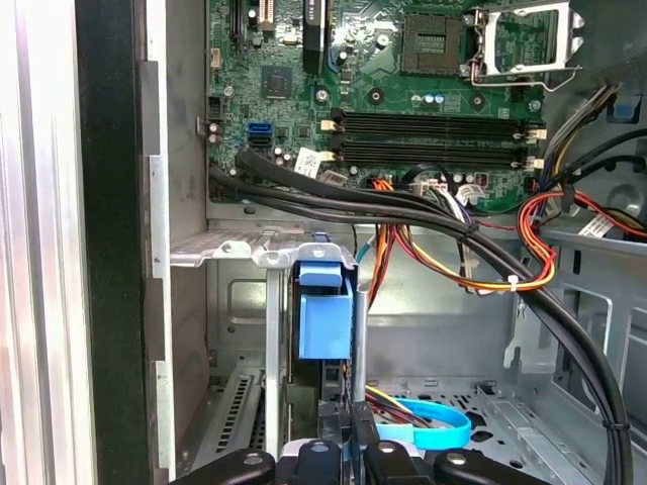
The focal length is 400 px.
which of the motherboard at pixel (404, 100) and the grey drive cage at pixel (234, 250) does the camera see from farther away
The motherboard is deeper.
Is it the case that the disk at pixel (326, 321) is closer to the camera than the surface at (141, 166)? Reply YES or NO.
NO.
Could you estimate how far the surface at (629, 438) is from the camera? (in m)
I'd estimate 0.197 meters.
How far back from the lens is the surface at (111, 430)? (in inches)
The camera is 5.8 inches from the surface at (111, 430).
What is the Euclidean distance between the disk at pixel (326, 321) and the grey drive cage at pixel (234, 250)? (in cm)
They're about 4.7 centimeters apart.
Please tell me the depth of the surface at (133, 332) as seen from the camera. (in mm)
It's 143 millimeters away.
